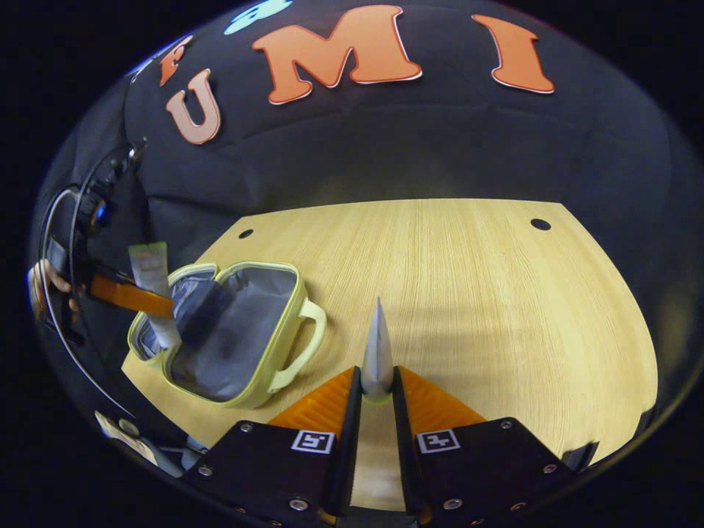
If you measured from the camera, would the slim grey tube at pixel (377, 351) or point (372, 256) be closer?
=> the slim grey tube at pixel (377, 351)
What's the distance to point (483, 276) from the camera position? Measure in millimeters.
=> around 384 millimeters
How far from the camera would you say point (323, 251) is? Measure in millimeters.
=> around 550 millimeters
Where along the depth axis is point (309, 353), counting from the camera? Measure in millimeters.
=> around 274 millimeters
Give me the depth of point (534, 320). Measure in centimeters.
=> around 28.3 centimeters
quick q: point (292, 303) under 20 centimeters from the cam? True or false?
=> false
